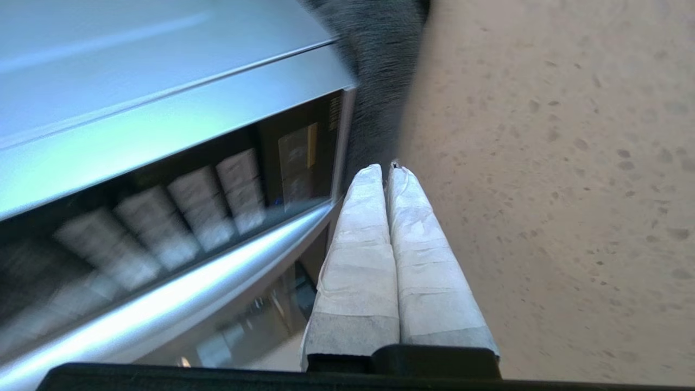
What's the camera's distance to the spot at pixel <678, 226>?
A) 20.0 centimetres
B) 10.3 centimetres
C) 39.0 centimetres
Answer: B
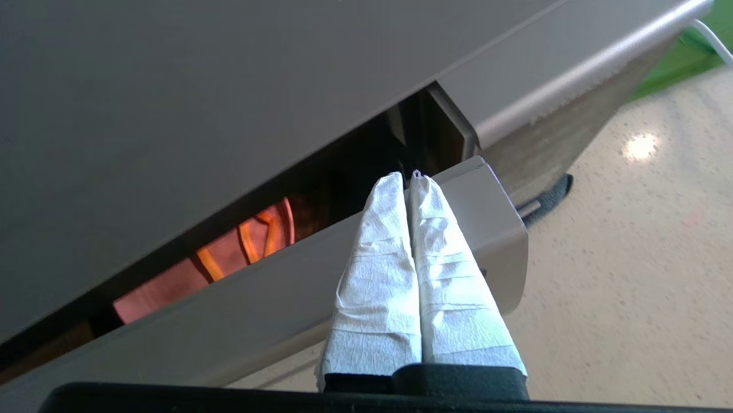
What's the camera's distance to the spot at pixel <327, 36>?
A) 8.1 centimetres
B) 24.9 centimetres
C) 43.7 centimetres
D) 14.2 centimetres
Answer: D
